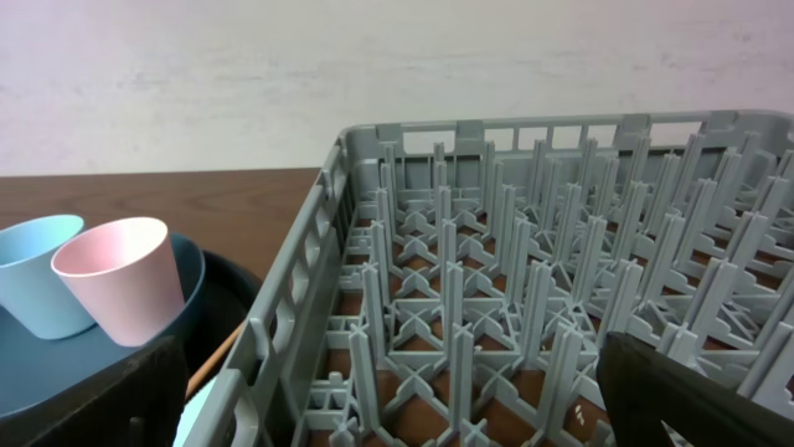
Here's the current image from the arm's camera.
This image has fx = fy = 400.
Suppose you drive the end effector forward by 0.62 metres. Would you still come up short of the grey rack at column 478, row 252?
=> No.
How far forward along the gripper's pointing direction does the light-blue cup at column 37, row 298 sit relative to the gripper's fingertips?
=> The approach-axis offset between the TCP and the light-blue cup at column 37, row 298 is 17.9 centimetres.
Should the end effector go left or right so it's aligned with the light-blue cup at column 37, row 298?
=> To grasp the light-blue cup at column 37, row 298, the jaws have to slide left.
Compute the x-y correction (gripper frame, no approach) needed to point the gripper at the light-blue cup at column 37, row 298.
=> To line the gripper up with the light-blue cup at column 37, row 298 in its own frame, it should move 27.4 centimetres to the left and 11.0 centimetres down.
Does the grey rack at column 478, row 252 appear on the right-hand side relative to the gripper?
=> Yes.
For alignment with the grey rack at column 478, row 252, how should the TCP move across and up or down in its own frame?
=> To line the gripper up with the grey rack at column 478, row 252 in its own frame, it should move 7.9 centimetres to the right and 11.6 centimetres down.
